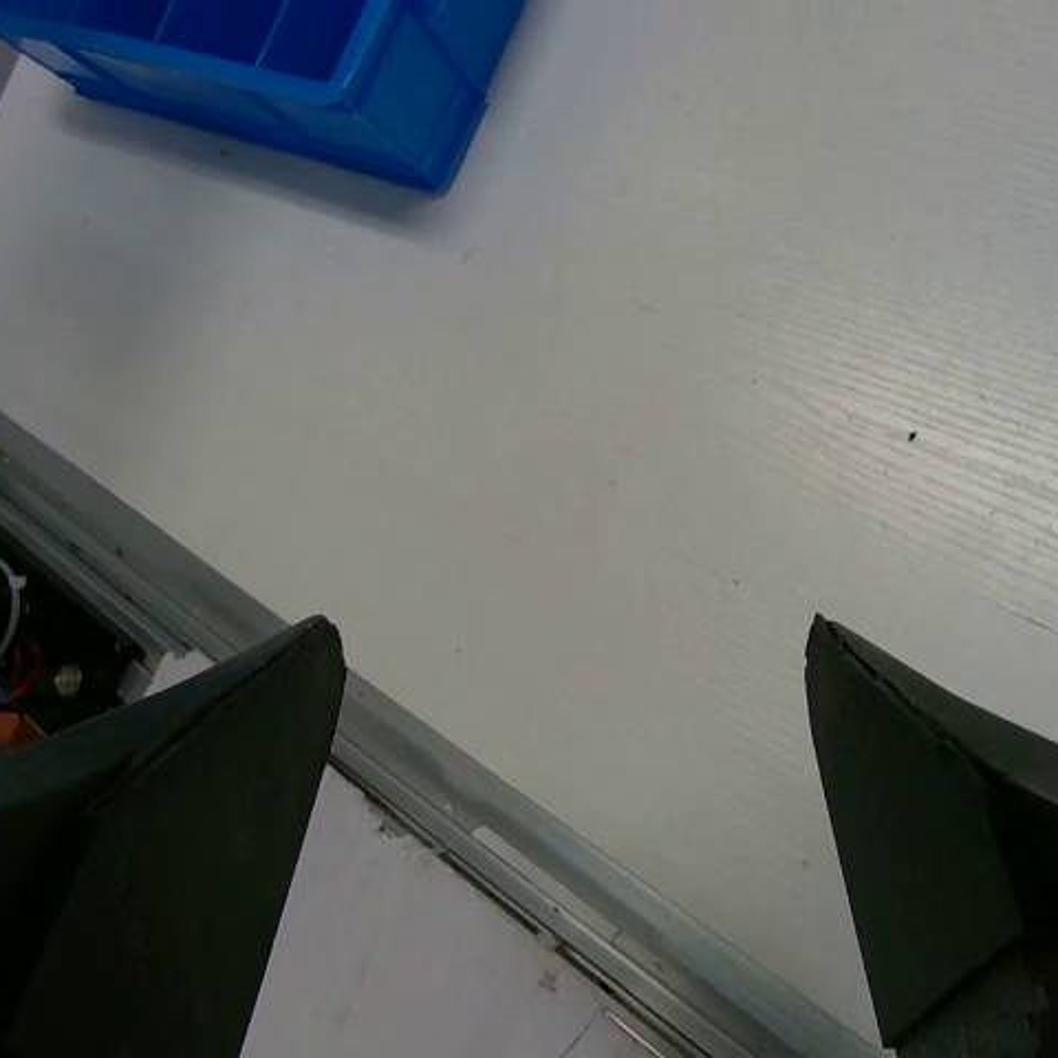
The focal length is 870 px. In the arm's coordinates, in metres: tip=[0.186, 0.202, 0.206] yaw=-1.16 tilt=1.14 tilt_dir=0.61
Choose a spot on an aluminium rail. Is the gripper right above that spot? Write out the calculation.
Aluminium rail: at (452, 807)
Going straight down, the gripper lands at: (802, 688)
Offset right in the image ≈ -0.155 m
Offset up in the image ≈ -0.049 m
Image right, in the arm's axes = (cos(yaw), sin(yaw)) = (cos(-1.16), sin(-1.16)) = (0.399, -0.917)
Image up, in the arm's axes = (-sin(yaw), cos(yaw)) = (0.917, 0.399)
Move = offset right · image right + offset up · image up = -0.155 · (0.399, -0.917) + (-0.049) · (0.917, 0.399) = (-0.107, 0.123) m
New position = tip + move = (0.186, 0.202) + (-0.107, 0.123) = (0.079, 0.325) m
Length of the move = √((-0.107)² + 0.123²) = 0.163 m
Lined up (within 0.02 m)? 0.163 ≥ 0.02, so no
